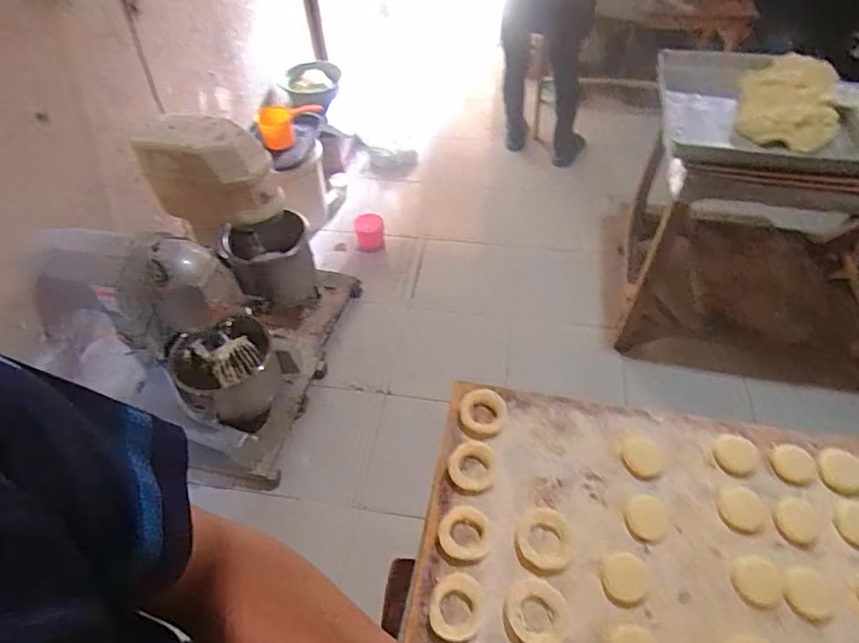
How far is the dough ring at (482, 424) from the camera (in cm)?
73.2
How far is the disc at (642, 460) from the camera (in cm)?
68.9
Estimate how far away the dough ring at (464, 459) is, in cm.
69.0
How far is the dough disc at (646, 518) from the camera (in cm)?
64.1
